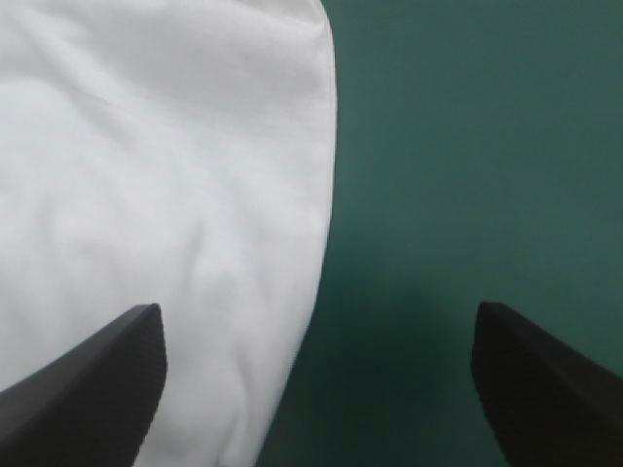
**Question:** What depth would a depth sensor at the camera report for pixel x=256, y=83? Answer in a sentence.
**Answer:** Pixel x=256, y=83 sits 17.1 centimetres from the camera.

**Question:** Pixel x=65, y=55 and the T-shirt at x=166, y=186: distance? Answer in a sentence.
**Answer:** Pixel x=65, y=55 and the T-shirt at x=166, y=186 are 5.9 centimetres apart.

**Question:** What is the distance between the camera and the T-shirt at x=166, y=186? Answer in a sentence.
**Answer:** The z-distance from the camera to the T-shirt at x=166, y=186 is 16.4 centimetres.

**Question:** Can you tell how far pixel x=135, y=38 is from the camera? Answer in a sentence.
**Answer:** Pixel x=135, y=38 lies at roughly 16.9 centimetres from the camera.

**Question:** Not the pixel distance, the real one: how far is pixel x=135, y=38 from pixel x=182, y=292? Answer in a sentence.
**Answer:** Going straight from pixel x=135, y=38 to pixel x=182, y=292 covers 9.0 centimetres.

**Question:** Distance of pixel x=229, y=373 from the lens? Answer in a sentence.
**Answer:** The distance from the camera to pixel x=229, y=373 is 15.5 centimetres.

**Question:** In three-dimensional space, how far apart are pixel x=229, y=373 and pixel x=277, y=353? Answer in a sentence.
**Answer:** Measured in 3D, the distance from pixel x=229, y=373 to pixel x=277, y=353 is 1.7 centimetres.

